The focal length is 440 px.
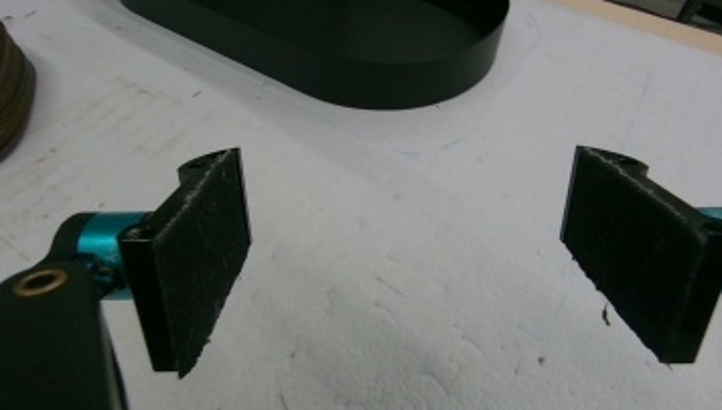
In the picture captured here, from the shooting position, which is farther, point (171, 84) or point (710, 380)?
point (171, 84)

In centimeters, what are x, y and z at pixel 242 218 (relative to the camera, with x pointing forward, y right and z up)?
(11.0, -3.0, -0.3)

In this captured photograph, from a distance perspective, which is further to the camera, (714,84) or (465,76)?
(714,84)

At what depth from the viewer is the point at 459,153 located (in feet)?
0.702

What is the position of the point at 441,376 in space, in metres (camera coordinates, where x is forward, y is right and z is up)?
(0.145, 0.027, -0.057)

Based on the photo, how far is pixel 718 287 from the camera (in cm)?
7.1

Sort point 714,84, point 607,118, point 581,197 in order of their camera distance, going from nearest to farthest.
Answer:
1. point 581,197
2. point 607,118
3. point 714,84

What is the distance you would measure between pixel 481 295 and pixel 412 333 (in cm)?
3.1

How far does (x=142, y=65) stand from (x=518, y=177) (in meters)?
0.218

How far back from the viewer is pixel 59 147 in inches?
8.37

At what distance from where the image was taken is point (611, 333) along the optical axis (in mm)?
156

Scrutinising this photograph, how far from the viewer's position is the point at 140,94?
239mm

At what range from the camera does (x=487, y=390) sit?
14.3 centimetres

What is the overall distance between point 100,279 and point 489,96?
0.216 meters

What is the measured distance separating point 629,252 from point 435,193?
11.5 centimetres

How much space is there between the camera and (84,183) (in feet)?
0.649

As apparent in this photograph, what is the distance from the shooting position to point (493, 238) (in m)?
0.182

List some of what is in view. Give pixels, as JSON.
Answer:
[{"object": "tray", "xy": [315, 51]}]
